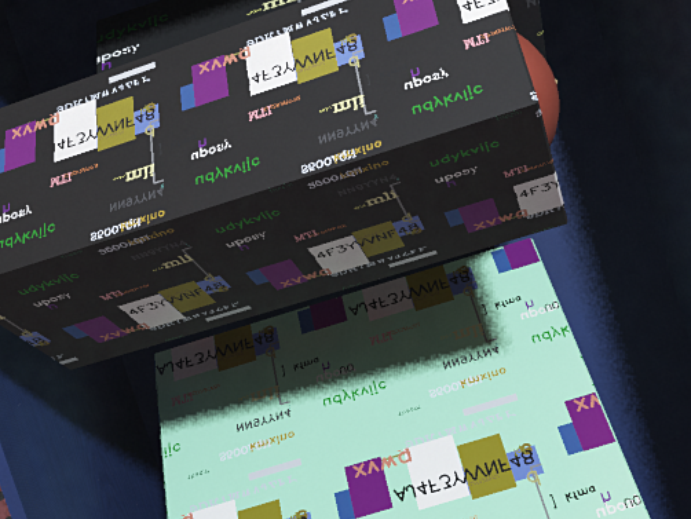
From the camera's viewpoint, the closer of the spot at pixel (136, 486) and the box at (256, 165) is the box at (256, 165).
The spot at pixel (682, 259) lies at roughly 48.2 centimeters from the camera.
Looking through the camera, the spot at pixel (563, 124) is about 50.7 centimeters away.
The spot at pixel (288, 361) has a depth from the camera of 46.2 centimeters.
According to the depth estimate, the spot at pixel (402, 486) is 41.1 centimeters from the camera.
